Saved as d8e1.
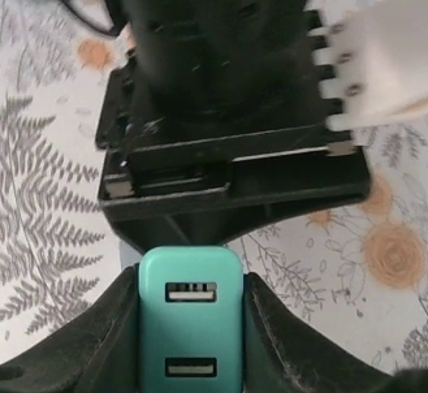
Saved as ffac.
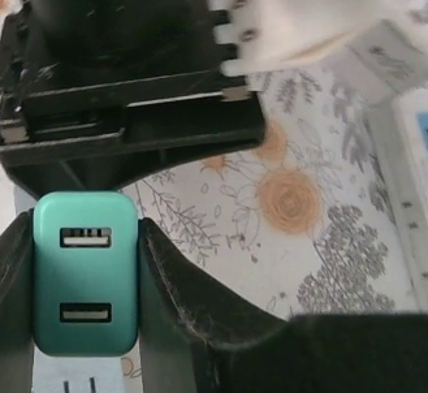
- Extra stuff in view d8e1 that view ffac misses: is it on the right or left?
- Left.
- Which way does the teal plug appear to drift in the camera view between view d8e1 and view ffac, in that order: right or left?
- Left.
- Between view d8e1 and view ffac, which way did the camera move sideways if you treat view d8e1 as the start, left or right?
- Right.
